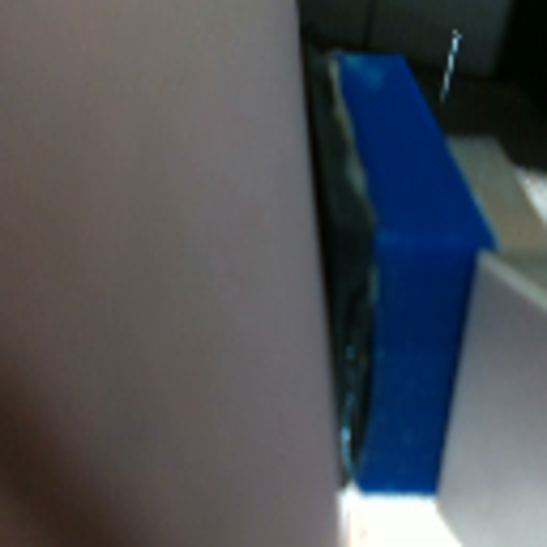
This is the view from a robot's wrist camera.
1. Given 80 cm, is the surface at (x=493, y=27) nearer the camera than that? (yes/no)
Yes.
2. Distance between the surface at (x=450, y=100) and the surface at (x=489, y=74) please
About 4.9 cm.
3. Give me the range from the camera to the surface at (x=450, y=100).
About 36.2 cm.
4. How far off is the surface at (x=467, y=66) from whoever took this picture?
About 38.7 cm.
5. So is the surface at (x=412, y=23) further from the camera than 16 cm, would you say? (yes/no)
Yes.
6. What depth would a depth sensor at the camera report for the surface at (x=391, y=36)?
About 38.3 cm.
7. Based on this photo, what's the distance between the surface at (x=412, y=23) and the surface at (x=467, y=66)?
About 4.8 cm.
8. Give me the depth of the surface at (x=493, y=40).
About 38.2 cm.
